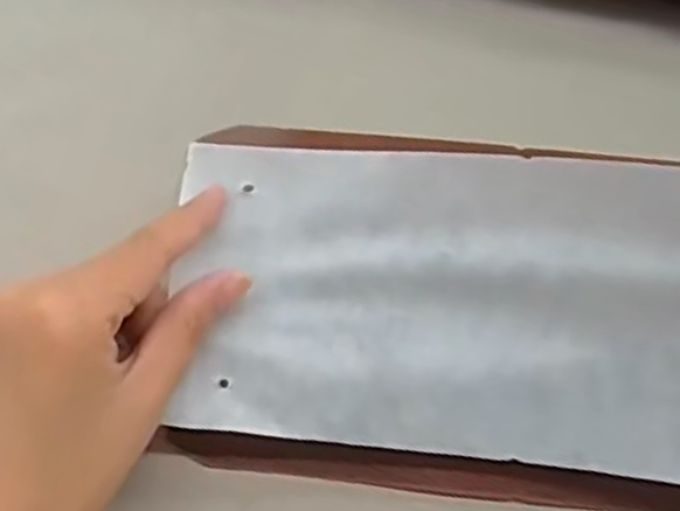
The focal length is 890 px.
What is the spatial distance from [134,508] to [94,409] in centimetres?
6.3

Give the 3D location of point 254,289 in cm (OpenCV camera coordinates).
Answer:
(-3.3, 1.2, 33.3)

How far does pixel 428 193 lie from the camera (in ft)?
1.104

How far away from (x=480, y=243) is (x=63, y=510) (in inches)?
6.67

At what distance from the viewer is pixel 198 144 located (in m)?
0.348

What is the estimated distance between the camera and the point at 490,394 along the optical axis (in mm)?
328

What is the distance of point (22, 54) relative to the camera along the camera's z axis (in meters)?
0.349

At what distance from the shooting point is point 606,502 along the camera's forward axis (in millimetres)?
333

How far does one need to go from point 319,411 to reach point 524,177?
0.111 meters

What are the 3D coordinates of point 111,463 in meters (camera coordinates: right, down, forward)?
(-0.075, 0.067, 0.290)

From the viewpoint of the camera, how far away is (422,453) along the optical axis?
1.063ft

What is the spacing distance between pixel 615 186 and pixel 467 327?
7.1 cm

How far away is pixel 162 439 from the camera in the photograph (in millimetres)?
328

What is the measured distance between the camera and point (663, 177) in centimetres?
31.7

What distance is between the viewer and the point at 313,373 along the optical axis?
32.5cm

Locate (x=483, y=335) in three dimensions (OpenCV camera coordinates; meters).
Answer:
(0.049, 0.027, 0.329)
